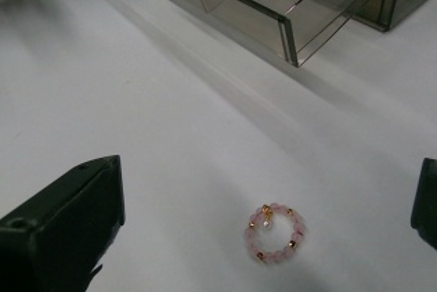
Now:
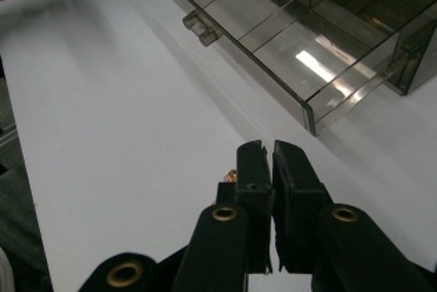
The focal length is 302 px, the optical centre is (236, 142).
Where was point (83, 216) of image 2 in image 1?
hidden
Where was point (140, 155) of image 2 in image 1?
[107, 128]
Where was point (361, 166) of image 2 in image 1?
[352, 104]
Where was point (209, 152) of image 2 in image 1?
[183, 114]
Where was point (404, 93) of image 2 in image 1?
[386, 29]
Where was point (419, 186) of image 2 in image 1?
[417, 114]
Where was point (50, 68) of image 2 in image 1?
[6, 58]
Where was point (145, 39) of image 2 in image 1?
[109, 19]
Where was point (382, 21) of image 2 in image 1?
out of view
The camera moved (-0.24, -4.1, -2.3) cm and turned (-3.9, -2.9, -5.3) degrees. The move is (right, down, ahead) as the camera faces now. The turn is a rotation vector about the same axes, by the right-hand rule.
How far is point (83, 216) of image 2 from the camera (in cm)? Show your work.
Same point in image 1: hidden, so can't triangulate
Estimated depth ≈ 21.4 cm
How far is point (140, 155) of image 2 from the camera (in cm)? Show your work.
Same point in image 1: (107, 128)
Lens distortion: small
Corrected for the turn = (107, 128) rotated by (3.9, 2.9, 5.3) degrees = (127, 97)
Shift in y = 97 - 155 = -58 px
Pixels from centre = 97 - 142 = -45 px
Depth = (focal length × move down - pixels from centre × move ahead) / shift = (302 × (-4.1) - (-45) × (-2.3)) / (-58) = (-1238.2 - 103.5) / (-58) = -1341.7 / (-58) = 23.1 cm
